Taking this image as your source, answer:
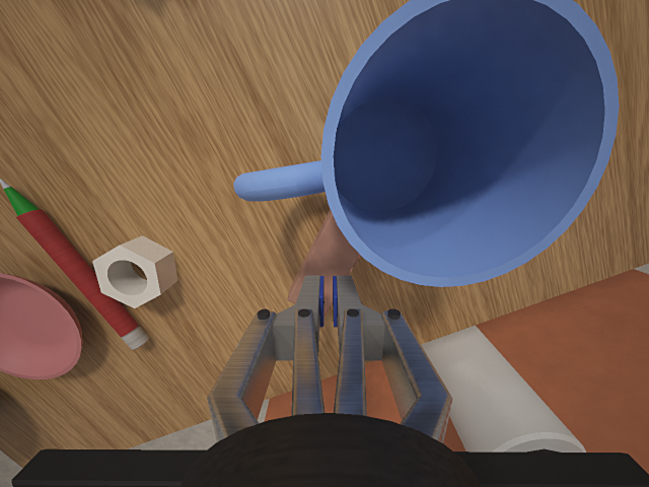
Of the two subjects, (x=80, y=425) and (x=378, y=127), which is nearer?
(x=378, y=127)

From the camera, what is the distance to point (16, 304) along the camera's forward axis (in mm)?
186

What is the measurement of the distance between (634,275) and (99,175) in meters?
0.917

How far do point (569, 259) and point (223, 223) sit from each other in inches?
9.43

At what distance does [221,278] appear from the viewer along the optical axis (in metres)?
0.182

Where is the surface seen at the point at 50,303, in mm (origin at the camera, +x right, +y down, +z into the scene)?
(-202, 44, 185)

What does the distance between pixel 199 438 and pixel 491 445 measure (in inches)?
70.15

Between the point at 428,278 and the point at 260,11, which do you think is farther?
the point at 260,11

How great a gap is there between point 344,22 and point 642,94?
17.4cm

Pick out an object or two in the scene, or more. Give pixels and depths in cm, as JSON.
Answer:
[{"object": "mug", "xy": [461, 137], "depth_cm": 12.1}, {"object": "nut", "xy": [126, 278], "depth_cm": 17.3}, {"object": "marker", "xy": [74, 267], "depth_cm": 16.8}, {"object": "block", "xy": [326, 260], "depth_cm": 15.4}, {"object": "bowl", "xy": [35, 331], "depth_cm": 19.3}]

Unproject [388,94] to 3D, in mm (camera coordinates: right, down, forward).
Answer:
(34, -79, 134)

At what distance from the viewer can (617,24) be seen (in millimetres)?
133

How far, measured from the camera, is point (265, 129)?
0.151 metres

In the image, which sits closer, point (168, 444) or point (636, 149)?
point (636, 149)

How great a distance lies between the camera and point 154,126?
15.0cm

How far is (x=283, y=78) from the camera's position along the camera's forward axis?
0.466ft

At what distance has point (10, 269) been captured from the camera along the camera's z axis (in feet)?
0.594

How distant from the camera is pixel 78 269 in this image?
0.556 feet
